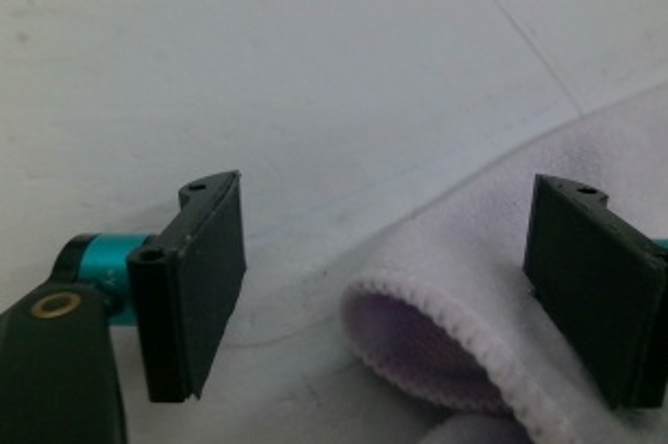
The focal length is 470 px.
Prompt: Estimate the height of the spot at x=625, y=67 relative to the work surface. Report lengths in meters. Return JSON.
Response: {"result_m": 0.000}

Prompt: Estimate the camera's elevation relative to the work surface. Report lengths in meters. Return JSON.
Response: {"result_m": 0.103}

